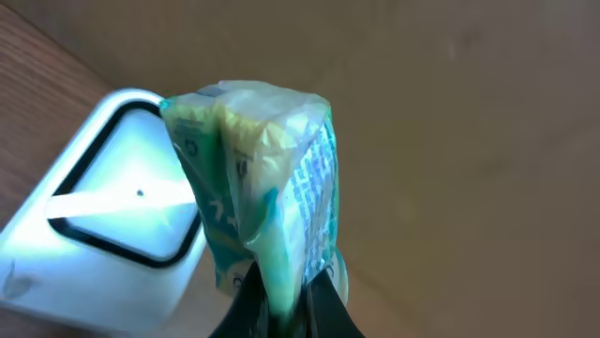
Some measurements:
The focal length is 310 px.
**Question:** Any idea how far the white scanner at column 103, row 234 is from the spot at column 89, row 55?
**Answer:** 19.8 cm.

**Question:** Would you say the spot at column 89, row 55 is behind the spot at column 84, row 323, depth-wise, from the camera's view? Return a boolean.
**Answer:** True

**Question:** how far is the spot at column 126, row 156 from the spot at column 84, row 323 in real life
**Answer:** 10.0 cm.

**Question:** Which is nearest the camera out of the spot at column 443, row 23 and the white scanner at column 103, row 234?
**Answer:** The white scanner at column 103, row 234.

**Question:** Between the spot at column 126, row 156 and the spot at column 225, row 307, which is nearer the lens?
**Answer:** The spot at column 126, row 156.

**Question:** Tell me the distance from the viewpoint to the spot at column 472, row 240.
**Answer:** 29.6 cm.

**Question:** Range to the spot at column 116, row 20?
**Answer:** 24.5 cm.

